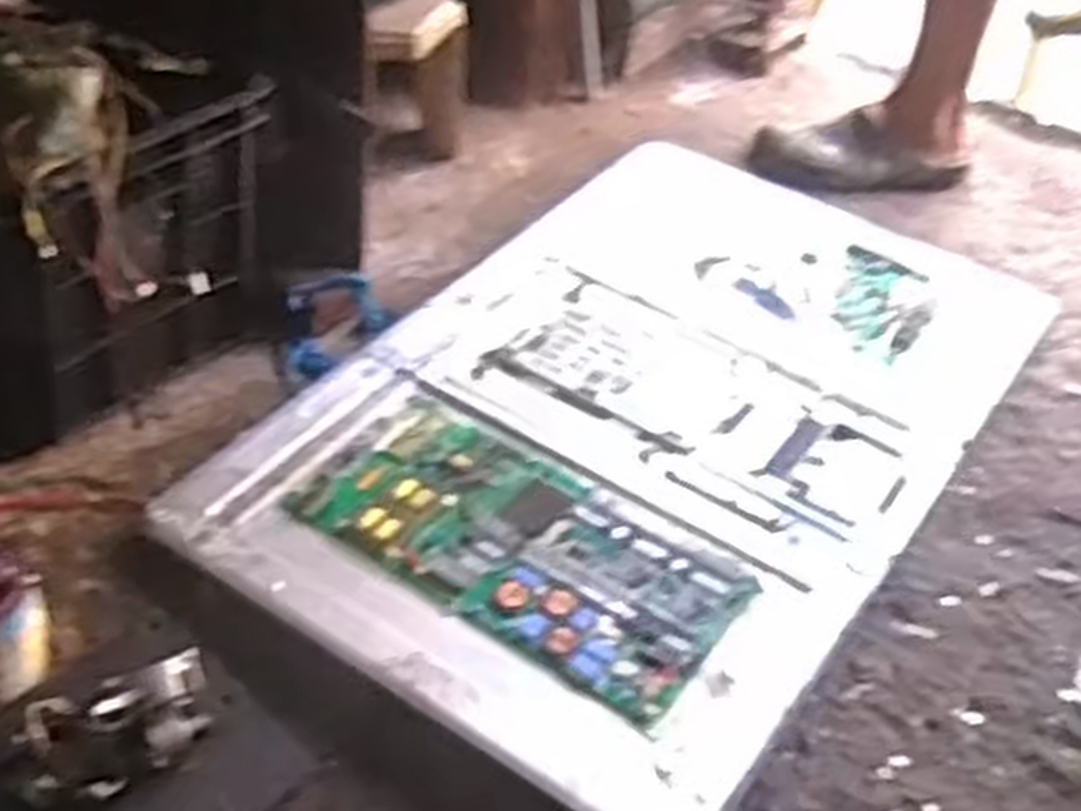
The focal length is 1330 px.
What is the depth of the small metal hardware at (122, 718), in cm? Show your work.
Edges: (5, 774), (207, 704)
True size ≈ 16.0 cm
Apparent size = √((207 − 5)² + (774 − 704)²) = 214 px
Depth = focal length × true size / apparent size = 1330 × 16.0 / 214 = 99.4 cm
